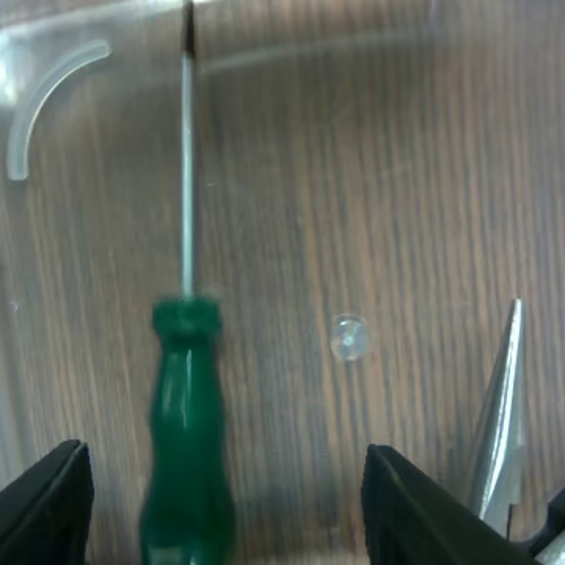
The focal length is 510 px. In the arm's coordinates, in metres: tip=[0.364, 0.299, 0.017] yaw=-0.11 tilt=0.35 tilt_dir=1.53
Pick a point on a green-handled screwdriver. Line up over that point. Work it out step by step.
Green-handled screwdriver: pixel (187, 518)
Going straight down, the gripper lands at: (228, 419)
Offset right in the picture ≈ -0.009 m
Offset up in the picture ≈ -0.020 m
Picture right, in the arm's axes = (cos(yaw), sin(yaw)) = (cos(-0.11), sin(-0.11)) = (0.994, -0.110)
Picture up, in the arm's axes = (-sin(yaw), cos(yaw)) = (0.110, 0.994)
Move = offset right * picture right + offset up * picture up = -0.009 * (0.994, -0.110) + (-0.020) * (0.110, 0.994) = (-0.011, -0.019) m
Target = tip + move = (0.364, 0.299) + (-0.011, -0.019) = (0.353, 0.280) m
Distance to move = sqrt((-0.011)^2 + (-0.019)^2) = 0.022 m
Lined up before the move (within 0.02 m)? 0.022 >= 0.02, so no
